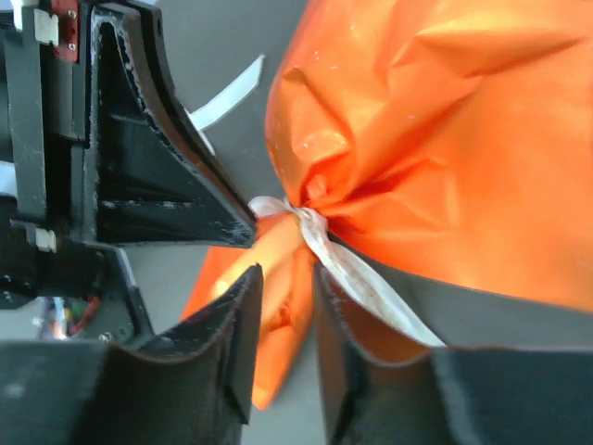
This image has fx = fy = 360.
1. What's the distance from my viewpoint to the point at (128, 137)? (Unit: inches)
The point at (128, 137) sits about 6.0 in away.
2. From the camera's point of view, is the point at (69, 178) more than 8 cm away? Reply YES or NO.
YES
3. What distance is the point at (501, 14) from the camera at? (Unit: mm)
145 mm from the camera.
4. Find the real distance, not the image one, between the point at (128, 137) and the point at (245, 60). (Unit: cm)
I get 23.9 cm.
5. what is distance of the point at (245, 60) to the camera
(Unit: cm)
Roughly 35.5 cm from the viewpoint.
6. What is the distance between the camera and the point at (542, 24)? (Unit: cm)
14.0 cm from the camera.
